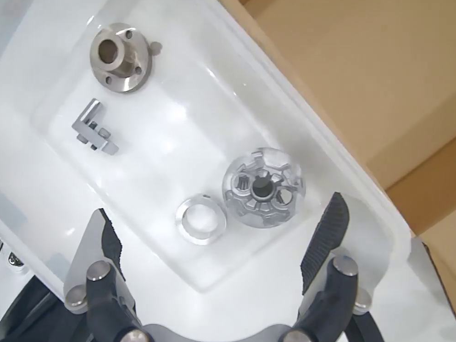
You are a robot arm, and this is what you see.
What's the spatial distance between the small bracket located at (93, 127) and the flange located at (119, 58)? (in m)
0.073
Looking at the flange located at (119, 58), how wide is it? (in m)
0.055
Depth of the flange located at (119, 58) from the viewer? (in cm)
18.2
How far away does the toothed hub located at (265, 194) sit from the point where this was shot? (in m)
0.168
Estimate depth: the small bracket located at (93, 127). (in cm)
21.3
